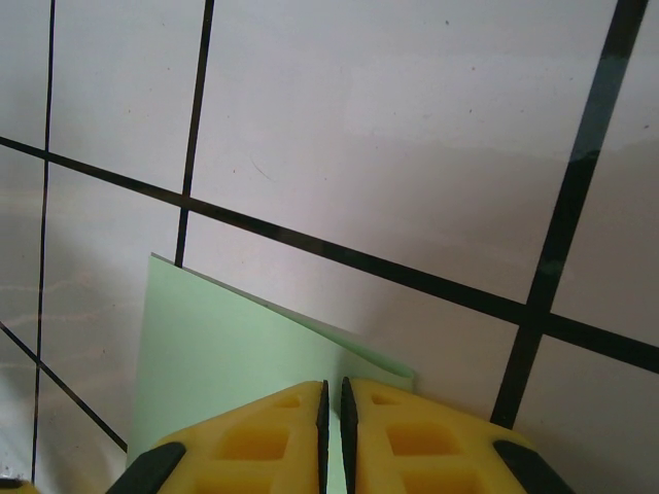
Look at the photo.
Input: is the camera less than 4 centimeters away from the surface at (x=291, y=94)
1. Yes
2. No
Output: 2. No
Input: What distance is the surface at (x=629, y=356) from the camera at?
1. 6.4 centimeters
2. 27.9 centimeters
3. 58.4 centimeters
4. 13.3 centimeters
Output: 1. 6.4 centimeters
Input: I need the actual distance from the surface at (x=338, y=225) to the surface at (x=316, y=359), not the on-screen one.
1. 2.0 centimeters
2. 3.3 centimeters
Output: 2. 3.3 centimeters
